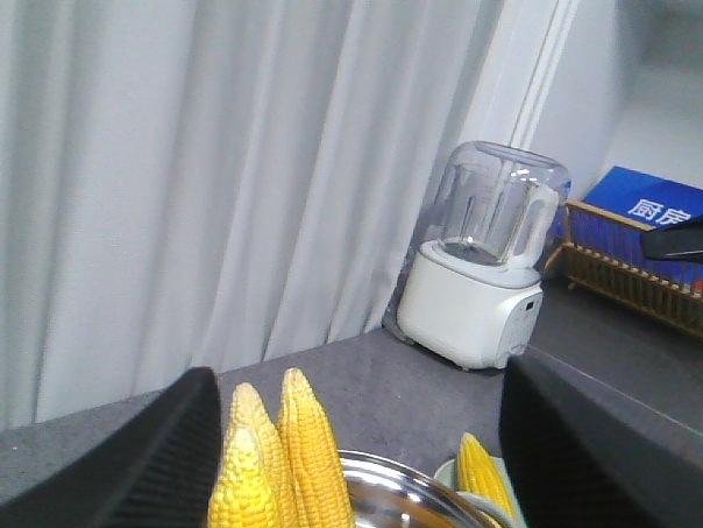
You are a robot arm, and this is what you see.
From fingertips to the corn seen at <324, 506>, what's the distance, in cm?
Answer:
32.6
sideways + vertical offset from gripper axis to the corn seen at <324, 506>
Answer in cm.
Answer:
left by 2.0 and down by 24.3
